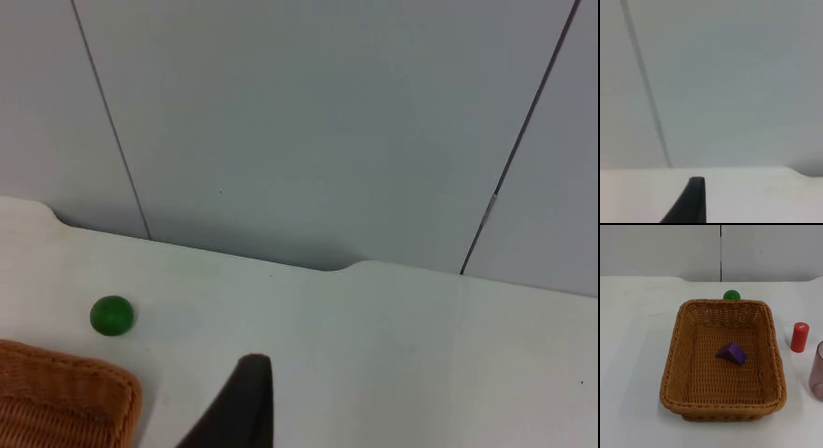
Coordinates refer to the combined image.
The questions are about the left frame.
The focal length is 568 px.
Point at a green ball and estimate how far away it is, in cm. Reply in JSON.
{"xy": [112, 315], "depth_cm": 61.1}
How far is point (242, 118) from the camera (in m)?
0.563
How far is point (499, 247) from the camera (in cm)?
63.5
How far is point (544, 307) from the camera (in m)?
0.662
